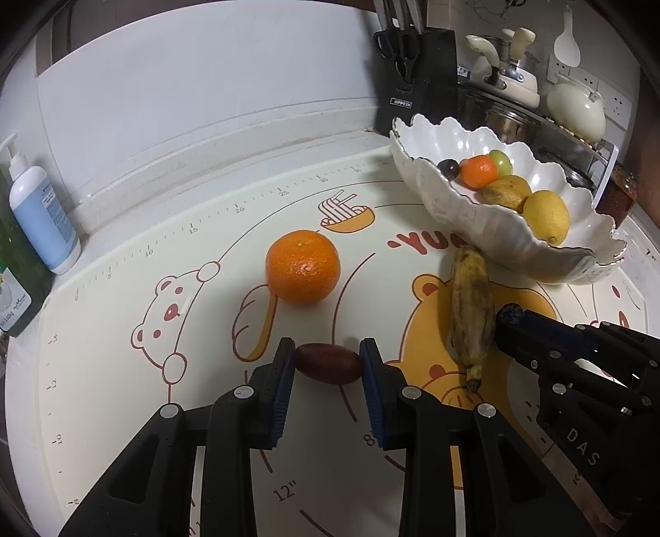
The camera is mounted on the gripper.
Q: In a mirror-image copy of the picture, is the knife block at pixel <432, 96> farther left than the orange at pixel <303, 260>?
A: yes
Q: To slide the orange at pixel <303, 260> until it touches the knife block at pixel <432, 96>, which way, left or right, must the orange at pixel <303, 260> be pushed as seen in the image?
A: right
Q: If paint floods the photo upward from the bottom, does the knife block at pixel <432, 96> stay clear of it longer than the orange at pixel <303, 260>?
A: yes
